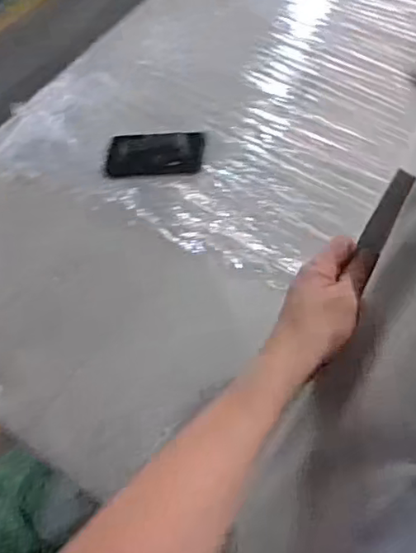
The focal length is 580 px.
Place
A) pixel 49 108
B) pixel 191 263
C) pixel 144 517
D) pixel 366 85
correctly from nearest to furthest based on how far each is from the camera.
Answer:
pixel 144 517
pixel 191 263
pixel 366 85
pixel 49 108

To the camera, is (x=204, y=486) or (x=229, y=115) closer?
(x=204, y=486)

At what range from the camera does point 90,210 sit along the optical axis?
3.126ft

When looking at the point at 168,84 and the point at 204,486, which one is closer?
the point at 204,486

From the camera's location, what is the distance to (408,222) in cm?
45.1

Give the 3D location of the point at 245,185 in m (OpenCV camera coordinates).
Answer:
(0.061, -0.146, 0.914)

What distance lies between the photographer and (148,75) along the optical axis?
1073mm

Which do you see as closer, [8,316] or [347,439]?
[347,439]

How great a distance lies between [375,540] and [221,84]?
80.7 centimetres

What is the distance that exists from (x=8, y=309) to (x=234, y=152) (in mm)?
407

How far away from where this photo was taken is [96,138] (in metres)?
1.031

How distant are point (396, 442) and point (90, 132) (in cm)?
79.3

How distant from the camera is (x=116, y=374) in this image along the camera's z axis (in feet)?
2.752

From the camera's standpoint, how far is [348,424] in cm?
47.1

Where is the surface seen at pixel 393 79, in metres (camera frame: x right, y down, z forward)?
(0.327, -0.351, 0.962)

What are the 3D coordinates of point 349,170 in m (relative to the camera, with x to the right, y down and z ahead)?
(0.224, -0.170, 0.887)

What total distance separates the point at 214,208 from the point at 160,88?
297 mm

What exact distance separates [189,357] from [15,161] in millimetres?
472

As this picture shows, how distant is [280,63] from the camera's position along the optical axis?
1.041 metres

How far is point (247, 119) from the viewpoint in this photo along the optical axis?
3.213 ft

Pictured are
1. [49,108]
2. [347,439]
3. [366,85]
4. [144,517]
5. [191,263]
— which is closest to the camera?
[144,517]

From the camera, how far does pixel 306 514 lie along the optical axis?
0.495m

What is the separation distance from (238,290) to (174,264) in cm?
10.3
